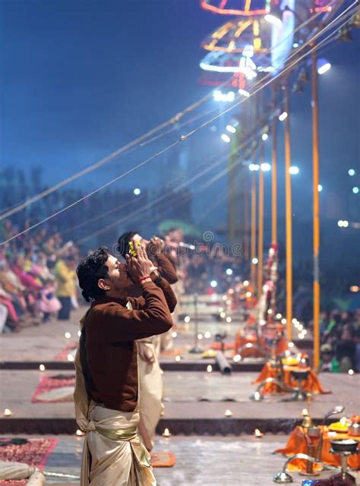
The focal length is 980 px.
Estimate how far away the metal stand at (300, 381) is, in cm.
1114.8
